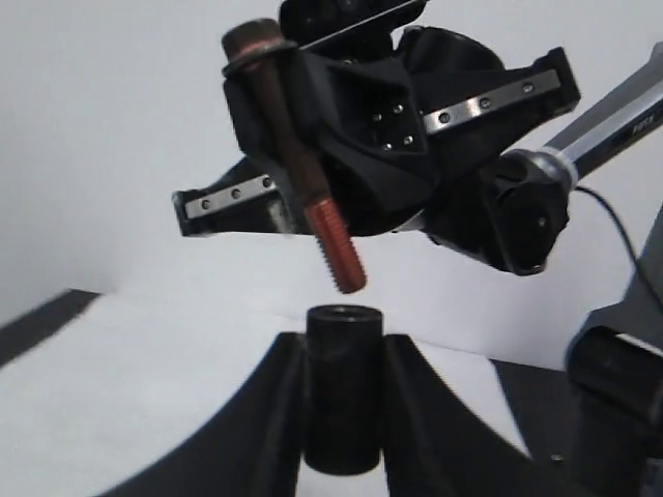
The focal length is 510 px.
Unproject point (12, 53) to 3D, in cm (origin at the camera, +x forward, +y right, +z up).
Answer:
(70.9, -43.8, 23.8)

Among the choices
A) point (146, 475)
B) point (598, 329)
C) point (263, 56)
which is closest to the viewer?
point (146, 475)

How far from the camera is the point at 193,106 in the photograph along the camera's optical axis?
70.0cm

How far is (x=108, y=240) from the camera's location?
0.793 metres

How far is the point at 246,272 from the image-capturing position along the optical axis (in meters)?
0.784

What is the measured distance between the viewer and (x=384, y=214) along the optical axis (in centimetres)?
19.8

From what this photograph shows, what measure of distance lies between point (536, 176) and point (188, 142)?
1.741 feet

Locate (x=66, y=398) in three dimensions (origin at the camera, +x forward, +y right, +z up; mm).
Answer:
(546, -280, -182)

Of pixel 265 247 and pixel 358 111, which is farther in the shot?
pixel 265 247

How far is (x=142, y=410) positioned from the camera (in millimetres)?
539

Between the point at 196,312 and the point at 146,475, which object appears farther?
the point at 196,312

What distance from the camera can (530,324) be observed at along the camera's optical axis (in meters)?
0.754

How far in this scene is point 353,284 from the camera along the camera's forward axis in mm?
153

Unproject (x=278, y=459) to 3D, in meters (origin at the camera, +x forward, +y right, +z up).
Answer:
(0.078, -0.008, -0.035)

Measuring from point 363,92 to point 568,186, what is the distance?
0.204 meters

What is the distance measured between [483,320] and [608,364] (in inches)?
12.08

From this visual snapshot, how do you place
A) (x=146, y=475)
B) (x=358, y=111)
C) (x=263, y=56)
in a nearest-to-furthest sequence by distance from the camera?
1. (x=146, y=475)
2. (x=263, y=56)
3. (x=358, y=111)

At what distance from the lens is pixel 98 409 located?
534 mm

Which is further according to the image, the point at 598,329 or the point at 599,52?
the point at 599,52

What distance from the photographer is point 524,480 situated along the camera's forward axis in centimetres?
6.4

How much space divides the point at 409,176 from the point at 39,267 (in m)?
0.814

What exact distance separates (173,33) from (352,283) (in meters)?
0.619

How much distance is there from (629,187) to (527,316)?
8.76 inches
